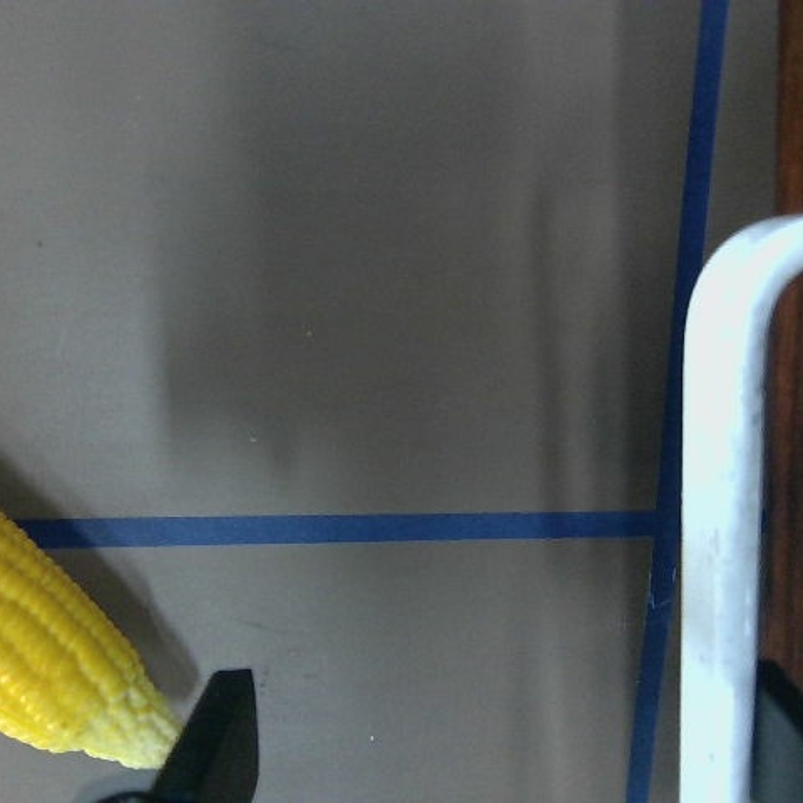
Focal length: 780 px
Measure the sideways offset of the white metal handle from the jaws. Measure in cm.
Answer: 3.5 centimetres right.
